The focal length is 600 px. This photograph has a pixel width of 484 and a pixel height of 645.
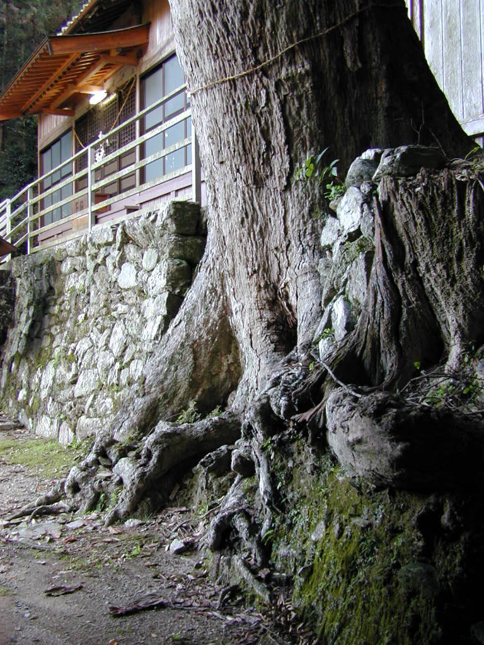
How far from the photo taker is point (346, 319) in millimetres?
3658

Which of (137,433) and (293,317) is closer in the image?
(293,317)

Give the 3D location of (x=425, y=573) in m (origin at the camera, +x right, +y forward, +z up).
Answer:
(0.76, 2.47, -1.03)

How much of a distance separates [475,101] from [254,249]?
264cm

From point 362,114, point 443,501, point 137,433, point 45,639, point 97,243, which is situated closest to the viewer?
point 443,501

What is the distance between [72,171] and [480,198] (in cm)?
1315

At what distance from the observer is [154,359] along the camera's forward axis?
6125mm

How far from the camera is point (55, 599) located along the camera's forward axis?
354 centimetres

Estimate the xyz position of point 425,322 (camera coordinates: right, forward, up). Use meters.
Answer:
(0.98, 3.22, 0.00)

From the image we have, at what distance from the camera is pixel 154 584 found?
3.72m

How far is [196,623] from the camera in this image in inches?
123

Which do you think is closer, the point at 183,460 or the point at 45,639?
the point at 45,639

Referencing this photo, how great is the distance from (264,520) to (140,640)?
3.02 feet

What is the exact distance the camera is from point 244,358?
569 centimetres

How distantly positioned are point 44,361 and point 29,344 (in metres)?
0.92

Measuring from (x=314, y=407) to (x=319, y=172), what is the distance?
2053mm

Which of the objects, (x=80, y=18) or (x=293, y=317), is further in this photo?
(x=80, y=18)

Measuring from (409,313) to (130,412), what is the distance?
3.51 metres

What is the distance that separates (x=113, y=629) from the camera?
10.3 feet

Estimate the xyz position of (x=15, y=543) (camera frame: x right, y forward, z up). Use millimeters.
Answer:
(-1727, 4578, -1688)

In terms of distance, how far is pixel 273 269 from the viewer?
489cm

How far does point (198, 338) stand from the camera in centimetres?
593

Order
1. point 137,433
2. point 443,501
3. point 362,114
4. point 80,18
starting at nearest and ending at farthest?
point 443,501
point 362,114
point 137,433
point 80,18
